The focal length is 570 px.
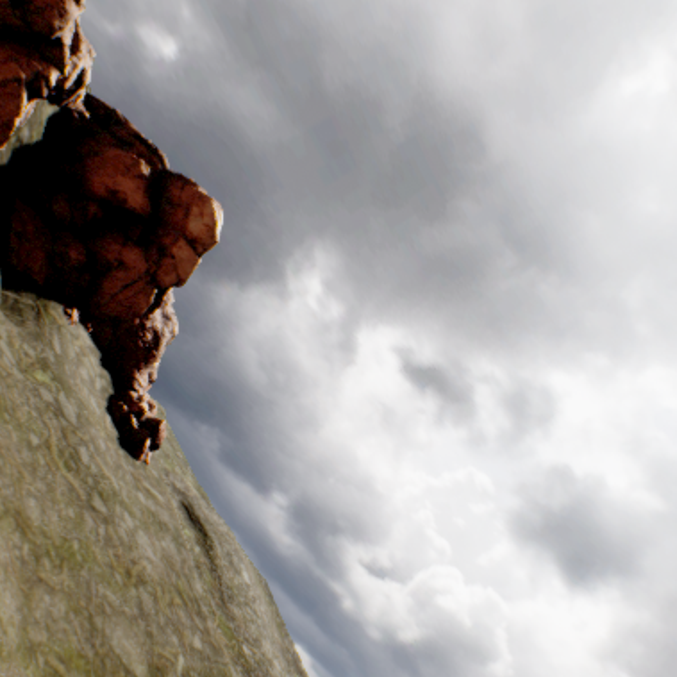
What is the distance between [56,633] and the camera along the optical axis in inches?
544

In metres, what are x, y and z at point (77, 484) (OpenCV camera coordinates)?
(-7.96, 4.66, 18.46)

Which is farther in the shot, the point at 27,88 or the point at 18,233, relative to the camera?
the point at 18,233

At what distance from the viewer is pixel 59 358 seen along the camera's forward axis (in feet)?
72.0

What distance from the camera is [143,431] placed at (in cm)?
2533

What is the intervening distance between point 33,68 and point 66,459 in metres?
11.7

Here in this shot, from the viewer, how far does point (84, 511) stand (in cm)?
1810

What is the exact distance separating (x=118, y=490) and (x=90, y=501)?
2.49 metres

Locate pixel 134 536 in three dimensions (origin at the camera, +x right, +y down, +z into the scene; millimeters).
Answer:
(-7068, 7097, 20578)

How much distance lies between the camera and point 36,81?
19206mm

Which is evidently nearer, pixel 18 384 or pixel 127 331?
pixel 18 384

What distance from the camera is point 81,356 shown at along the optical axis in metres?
24.0

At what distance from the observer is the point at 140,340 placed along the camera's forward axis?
28831mm

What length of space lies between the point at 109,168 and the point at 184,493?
106 feet

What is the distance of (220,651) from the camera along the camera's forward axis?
2165cm

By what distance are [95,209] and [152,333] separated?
649 centimetres

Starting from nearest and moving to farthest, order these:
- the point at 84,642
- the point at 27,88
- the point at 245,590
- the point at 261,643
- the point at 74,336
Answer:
the point at 84,642, the point at 27,88, the point at 74,336, the point at 261,643, the point at 245,590

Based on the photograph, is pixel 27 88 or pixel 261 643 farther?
pixel 261 643

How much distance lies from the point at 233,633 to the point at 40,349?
26.7m

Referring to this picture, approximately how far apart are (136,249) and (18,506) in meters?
14.1

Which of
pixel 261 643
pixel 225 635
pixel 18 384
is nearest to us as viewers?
pixel 18 384

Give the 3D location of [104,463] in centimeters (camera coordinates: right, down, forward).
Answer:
(-813, 455, 2099)

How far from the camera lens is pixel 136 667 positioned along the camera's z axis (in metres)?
16.3
